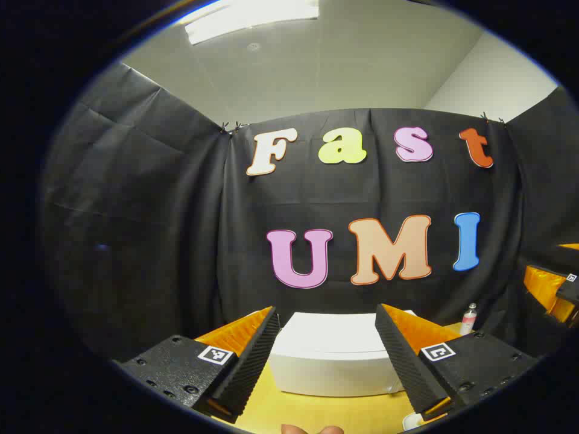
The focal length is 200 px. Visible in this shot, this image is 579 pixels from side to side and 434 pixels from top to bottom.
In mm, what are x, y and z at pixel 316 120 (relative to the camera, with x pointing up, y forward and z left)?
(604, 939, -125)

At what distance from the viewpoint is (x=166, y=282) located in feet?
1.996

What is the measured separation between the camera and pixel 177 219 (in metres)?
0.718

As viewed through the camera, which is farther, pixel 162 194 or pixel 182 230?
pixel 182 230

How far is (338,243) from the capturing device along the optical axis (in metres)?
0.738

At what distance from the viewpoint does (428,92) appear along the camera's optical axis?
126.1 cm

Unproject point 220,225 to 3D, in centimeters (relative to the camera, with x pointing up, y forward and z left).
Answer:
(-4.8, 93.8, 35.3)

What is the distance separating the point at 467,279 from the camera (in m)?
0.522

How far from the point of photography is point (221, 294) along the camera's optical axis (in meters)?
0.848

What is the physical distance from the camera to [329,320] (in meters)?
0.489

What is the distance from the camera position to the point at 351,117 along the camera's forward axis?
0.875 m

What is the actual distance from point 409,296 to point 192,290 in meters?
0.923

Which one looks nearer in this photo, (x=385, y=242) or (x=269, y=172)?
(x=385, y=242)

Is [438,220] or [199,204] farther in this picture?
[199,204]

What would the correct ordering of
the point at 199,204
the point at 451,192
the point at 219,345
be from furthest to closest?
the point at 199,204 → the point at 451,192 → the point at 219,345

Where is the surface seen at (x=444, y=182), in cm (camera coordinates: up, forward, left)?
(18.1, 62.6, -66.3)

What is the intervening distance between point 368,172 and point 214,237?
0.807 m

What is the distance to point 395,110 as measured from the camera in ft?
2.634

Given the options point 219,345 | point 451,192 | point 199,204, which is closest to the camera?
point 219,345

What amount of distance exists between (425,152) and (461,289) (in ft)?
2.464

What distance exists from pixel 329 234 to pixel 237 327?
68.1 cm

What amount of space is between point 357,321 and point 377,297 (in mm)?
238

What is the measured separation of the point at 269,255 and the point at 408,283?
1.976 ft
